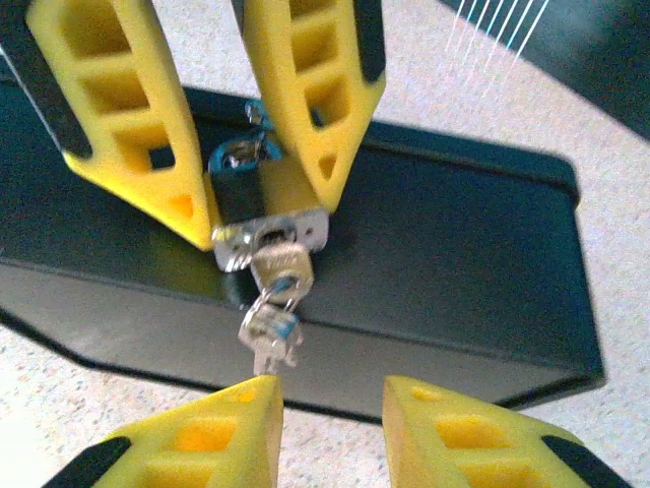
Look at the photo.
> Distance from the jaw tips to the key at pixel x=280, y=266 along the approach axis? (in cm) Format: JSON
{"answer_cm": 2}
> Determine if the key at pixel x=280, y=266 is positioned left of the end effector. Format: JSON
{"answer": true}
